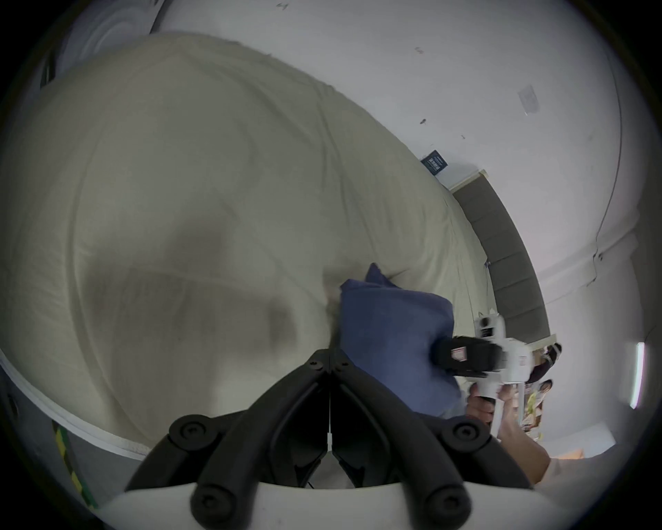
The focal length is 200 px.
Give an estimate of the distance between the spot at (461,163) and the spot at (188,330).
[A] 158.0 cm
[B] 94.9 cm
[A] 158.0 cm
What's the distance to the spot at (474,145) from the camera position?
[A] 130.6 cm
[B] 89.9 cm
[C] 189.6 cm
[B] 89.9 cm
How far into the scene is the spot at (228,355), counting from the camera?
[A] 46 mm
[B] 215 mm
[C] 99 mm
[C] 99 mm
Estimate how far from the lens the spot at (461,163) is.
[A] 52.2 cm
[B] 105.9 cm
[B] 105.9 cm
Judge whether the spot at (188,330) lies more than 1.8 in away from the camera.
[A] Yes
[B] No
[A] Yes
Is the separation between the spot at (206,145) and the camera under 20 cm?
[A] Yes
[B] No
[A] Yes
